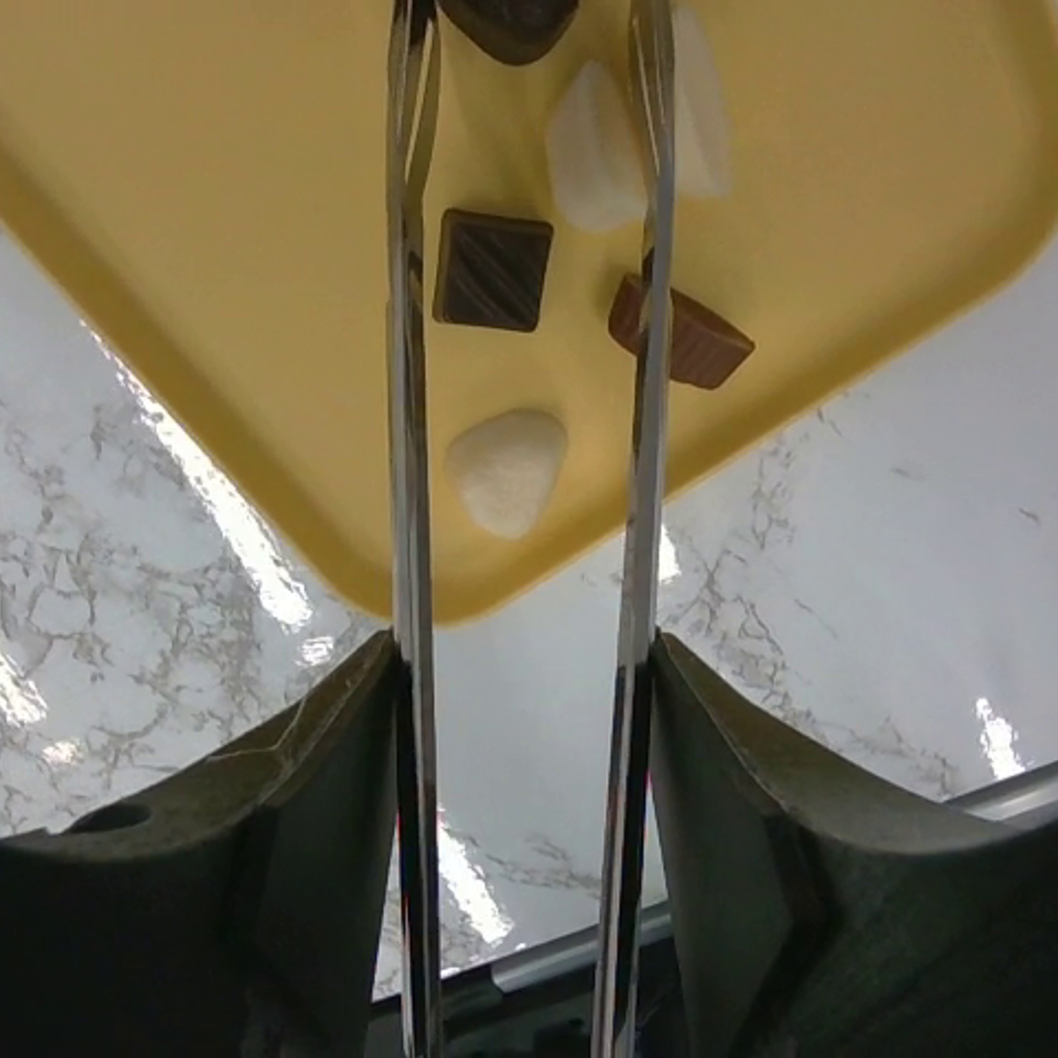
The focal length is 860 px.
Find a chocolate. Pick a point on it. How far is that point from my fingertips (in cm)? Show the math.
Where the fingertips would meet: pixel (522, 651), depth ≈ 14.9 cm
Chocolate: pixel (490, 276), depth ≈ 20.1 cm
Ahead = object depth − fingertip depth = 20.1 − 14.9 = 5.2 cm
Right of the fingertips ≈ -0.8 cm
Down from the fingertips ≈ -8.0 cm
Distance = √(ahead² + right² + down²) = √(5.2² + (-0.8)² + (-8.0)²) = 9.6 cm
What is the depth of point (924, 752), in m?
0.299
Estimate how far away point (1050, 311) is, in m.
0.235
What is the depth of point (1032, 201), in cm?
21.5
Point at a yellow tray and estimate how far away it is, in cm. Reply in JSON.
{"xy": [177, 153], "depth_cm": 19.6}
